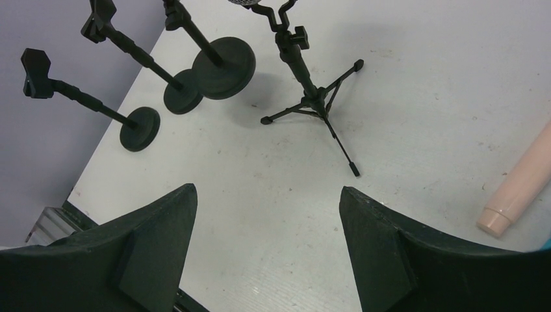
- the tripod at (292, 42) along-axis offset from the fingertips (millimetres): 209
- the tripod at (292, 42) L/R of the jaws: right
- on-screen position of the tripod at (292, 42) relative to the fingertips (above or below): above
